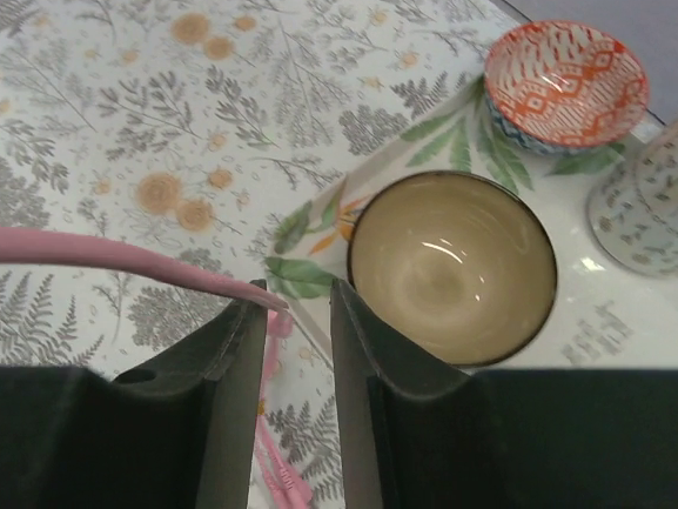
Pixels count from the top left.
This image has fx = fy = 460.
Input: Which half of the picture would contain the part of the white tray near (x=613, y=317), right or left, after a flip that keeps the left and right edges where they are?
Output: right
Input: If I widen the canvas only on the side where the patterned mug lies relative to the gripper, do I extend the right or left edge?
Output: right
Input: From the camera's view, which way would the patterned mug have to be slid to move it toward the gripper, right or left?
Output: left
